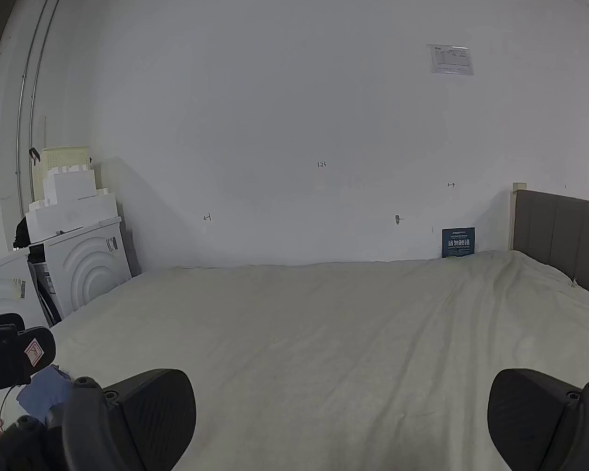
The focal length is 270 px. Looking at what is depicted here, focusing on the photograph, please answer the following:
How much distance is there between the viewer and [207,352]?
0.614 meters

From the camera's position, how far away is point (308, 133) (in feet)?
3.895

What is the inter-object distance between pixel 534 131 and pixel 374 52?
908mm

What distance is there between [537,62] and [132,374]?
2127 mm

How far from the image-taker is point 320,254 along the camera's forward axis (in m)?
1.291

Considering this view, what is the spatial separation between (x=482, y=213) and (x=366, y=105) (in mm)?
770

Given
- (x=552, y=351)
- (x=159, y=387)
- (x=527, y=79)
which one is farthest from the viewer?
(x=527, y=79)

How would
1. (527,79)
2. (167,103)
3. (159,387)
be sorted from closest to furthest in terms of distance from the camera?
(159,387) → (527,79) → (167,103)

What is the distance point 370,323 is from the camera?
25.17 inches

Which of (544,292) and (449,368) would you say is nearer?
(449,368)

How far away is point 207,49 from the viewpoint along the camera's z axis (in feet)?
3.955

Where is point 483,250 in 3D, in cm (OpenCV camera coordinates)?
(93.9, 6.9, 109.0)

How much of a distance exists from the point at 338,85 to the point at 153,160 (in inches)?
43.34

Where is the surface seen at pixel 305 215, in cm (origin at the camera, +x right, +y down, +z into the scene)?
(5.2, -9.6, 127.1)

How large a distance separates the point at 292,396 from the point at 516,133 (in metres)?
1.453

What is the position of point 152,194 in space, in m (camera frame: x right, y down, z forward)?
(-0.858, -0.249, 1.460)

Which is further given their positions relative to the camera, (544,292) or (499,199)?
(499,199)

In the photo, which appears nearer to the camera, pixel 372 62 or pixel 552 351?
pixel 552 351

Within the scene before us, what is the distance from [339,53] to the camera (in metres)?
1.069

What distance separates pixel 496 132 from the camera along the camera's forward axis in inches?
37.77

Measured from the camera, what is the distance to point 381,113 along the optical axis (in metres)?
1.090

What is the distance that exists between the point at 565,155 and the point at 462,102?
693 millimetres

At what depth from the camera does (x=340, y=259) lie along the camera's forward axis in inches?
50.15
